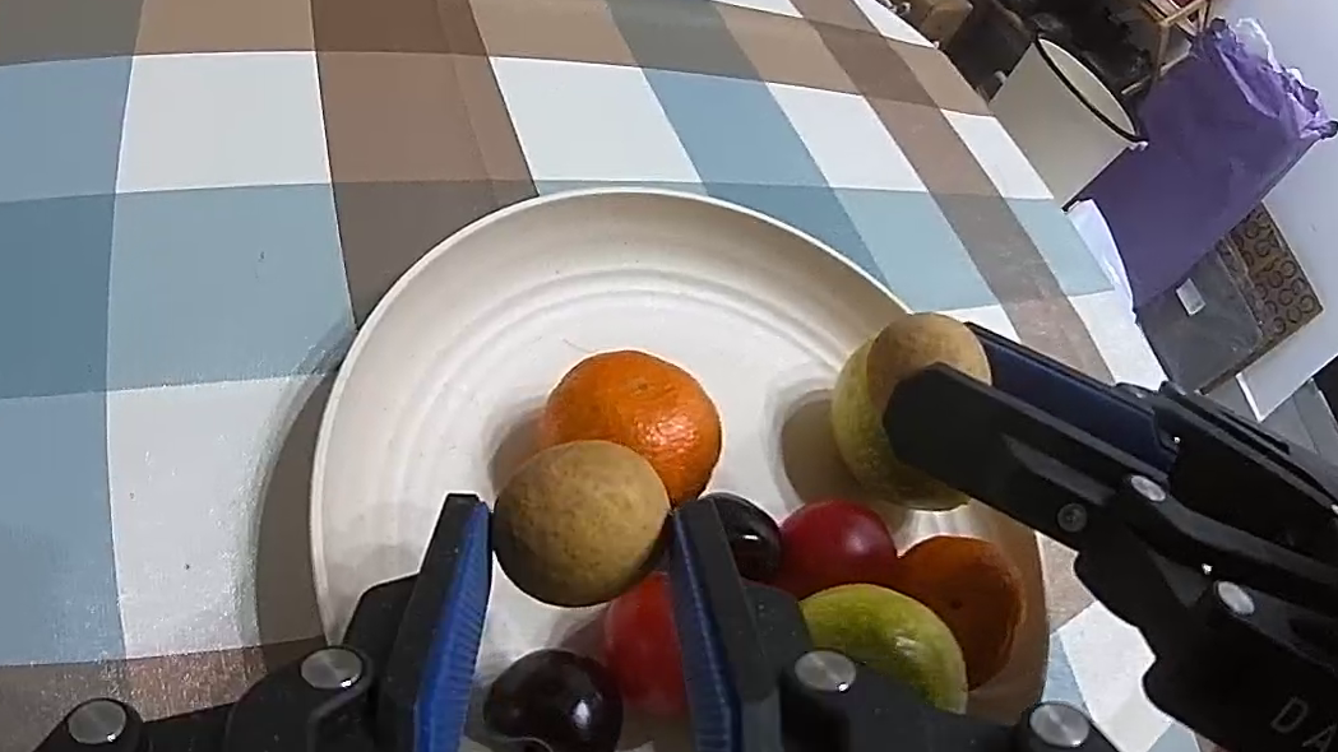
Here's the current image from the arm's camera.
- width of the tan round fruit at (583, 511) in scene (mm): 25
- the purple bag depth value (mm): 911
- farther from lens, the tan round fruit at (583, 511) or the white plate: white plate
